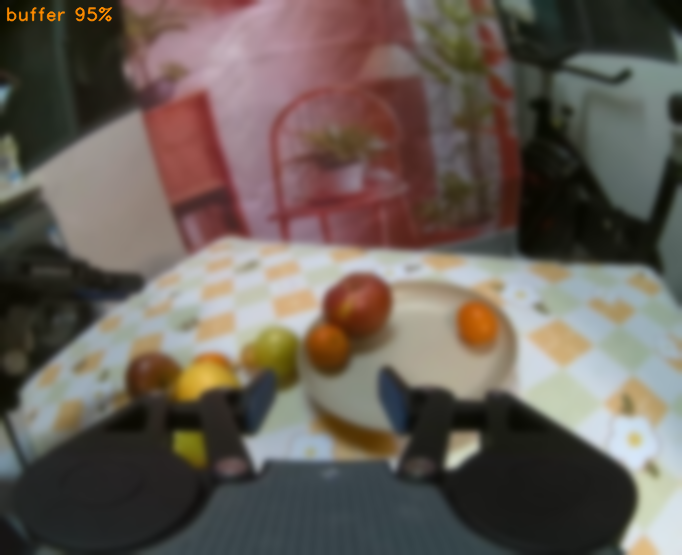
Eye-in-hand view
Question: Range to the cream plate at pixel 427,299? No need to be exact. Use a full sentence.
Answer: The cream plate at pixel 427,299 sits 33 centimetres from the camera.

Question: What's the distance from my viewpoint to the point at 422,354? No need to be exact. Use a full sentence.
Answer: The depth of the point at 422,354 is 28 centimetres.

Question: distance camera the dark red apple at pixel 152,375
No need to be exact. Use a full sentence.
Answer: Measured from the camera, the dark red apple at pixel 152,375 is 25 centimetres away.

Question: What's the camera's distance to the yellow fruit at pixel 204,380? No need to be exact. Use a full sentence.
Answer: From where the picture was taken, the yellow fruit at pixel 204,380 is about 24 centimetres away.

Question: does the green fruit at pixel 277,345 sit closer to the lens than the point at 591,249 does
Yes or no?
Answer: yes

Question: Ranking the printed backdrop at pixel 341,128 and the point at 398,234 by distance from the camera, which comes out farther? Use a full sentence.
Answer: Ranking the printed backdrop at pixel 341,128 and the point at 398,234 by depth, the farther comes out as the point at 398,234.

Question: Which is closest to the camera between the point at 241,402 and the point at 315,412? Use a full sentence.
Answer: Of the point at 241,402 and the point at 315,412, nearest the camera position is the point at 241,402.

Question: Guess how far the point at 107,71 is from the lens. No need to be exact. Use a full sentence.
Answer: Looking through the camera, the point at 107,71 is about 87 centimetres away.

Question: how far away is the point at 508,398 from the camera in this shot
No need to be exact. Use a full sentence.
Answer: From the viewpoint of this photo, the point at 508,398 is 8 centimetres away.

